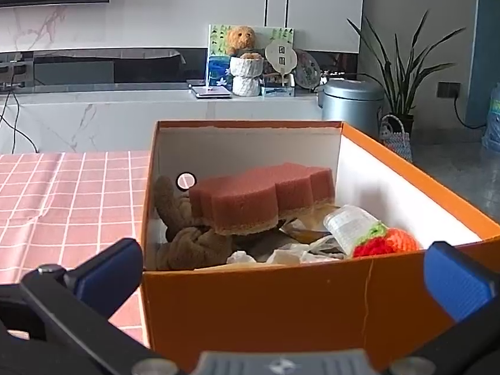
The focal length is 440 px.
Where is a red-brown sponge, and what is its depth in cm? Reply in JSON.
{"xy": [245, 203], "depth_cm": 33.0}
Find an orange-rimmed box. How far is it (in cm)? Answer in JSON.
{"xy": [372, 303], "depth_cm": 21.7}
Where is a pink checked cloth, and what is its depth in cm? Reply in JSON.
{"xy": [27, 211], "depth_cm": 46.3}
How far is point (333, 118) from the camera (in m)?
1.698
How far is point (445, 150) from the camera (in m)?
2.279
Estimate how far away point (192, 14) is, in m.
1.843
